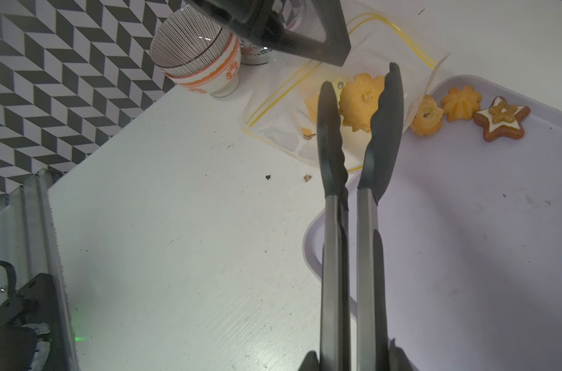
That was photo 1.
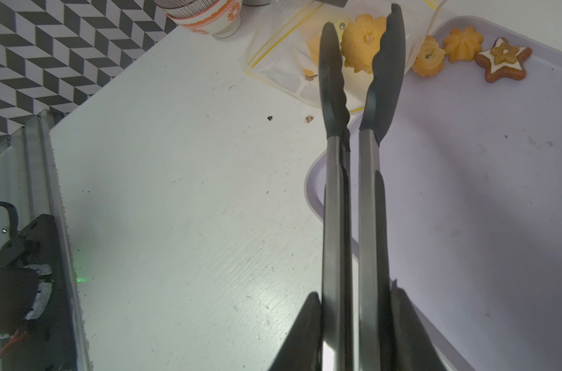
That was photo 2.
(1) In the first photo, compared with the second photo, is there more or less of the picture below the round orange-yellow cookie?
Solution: less
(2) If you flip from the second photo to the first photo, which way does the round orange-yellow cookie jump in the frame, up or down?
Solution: down
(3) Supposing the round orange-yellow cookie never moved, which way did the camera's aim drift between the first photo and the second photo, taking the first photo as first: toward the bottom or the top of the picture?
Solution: the bottom
